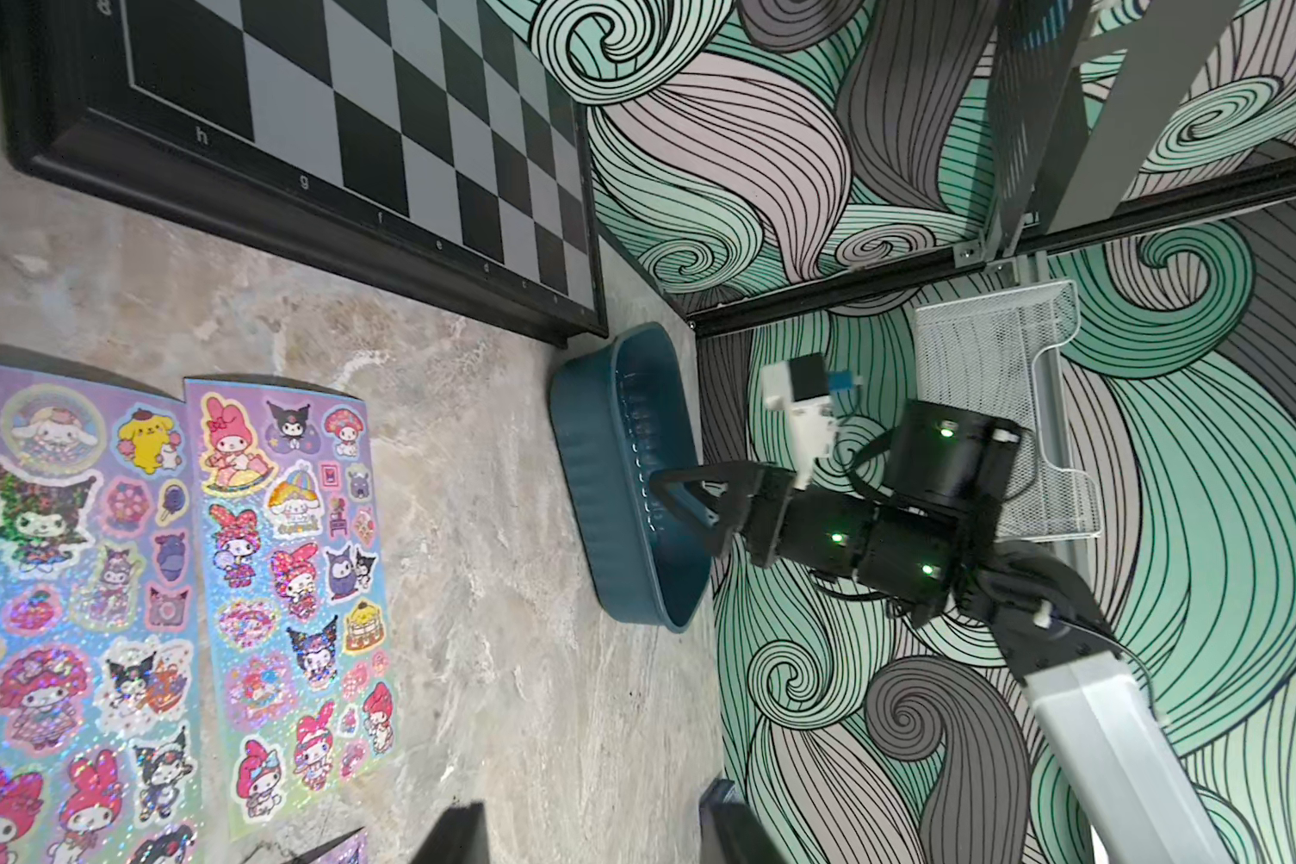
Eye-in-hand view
Vertical direction in the photo, the shallow dark teal plastic tub near (616, 432) to the chessboard near (335, 115): up.
toward the chessboard near (335, 115), the camera-relative depth direction for the shallow dark teal plastic tub near (616, 432): closer
Relative to the chessboard near (335, 115), the shallow dark teal plastic tub near (616, 432) is on the right in the image.
